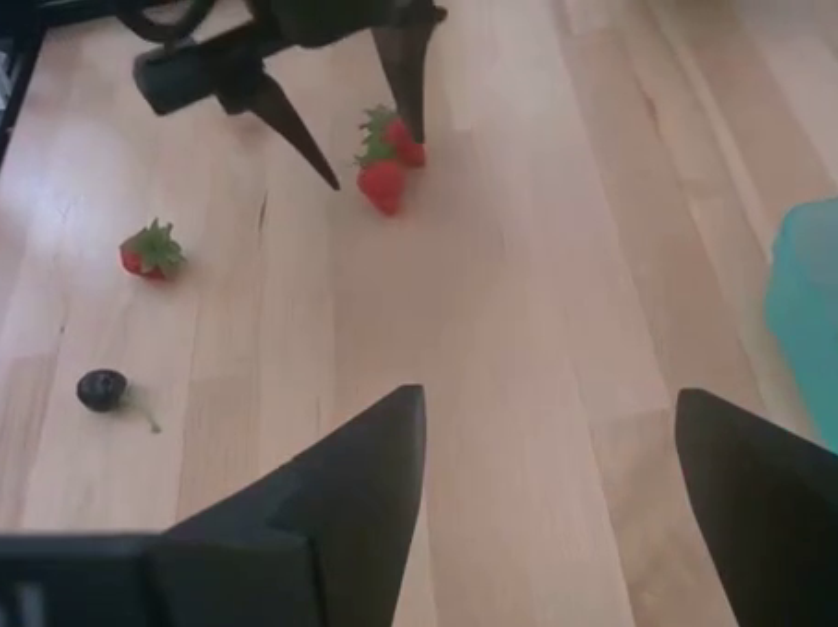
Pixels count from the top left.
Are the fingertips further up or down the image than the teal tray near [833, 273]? down
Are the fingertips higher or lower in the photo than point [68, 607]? higher
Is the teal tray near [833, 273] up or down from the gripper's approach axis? down
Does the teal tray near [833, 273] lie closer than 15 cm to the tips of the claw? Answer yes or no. no
